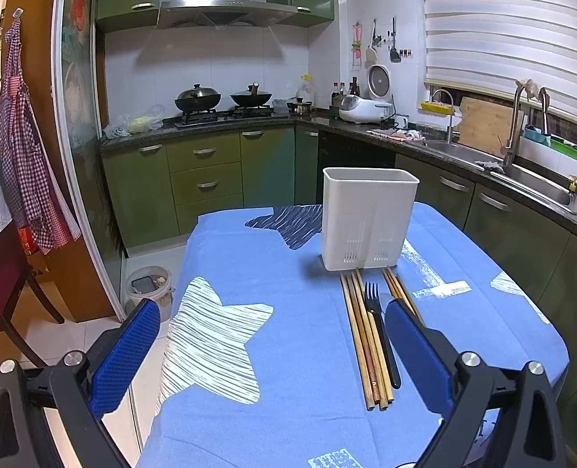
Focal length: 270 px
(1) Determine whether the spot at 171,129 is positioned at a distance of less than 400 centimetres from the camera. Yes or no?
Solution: Yes
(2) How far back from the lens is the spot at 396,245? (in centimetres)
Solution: The camera is 42.7 centimetres from the spot at 396,245.
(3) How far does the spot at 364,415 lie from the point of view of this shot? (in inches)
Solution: 9.0 inches.
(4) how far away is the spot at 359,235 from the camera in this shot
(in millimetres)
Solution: 409 millimetres, roughly.
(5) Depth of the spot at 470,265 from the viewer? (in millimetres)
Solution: The camera is 447 millimetres from the spot at 470,265.
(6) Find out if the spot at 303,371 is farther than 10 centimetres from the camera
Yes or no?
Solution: Yes
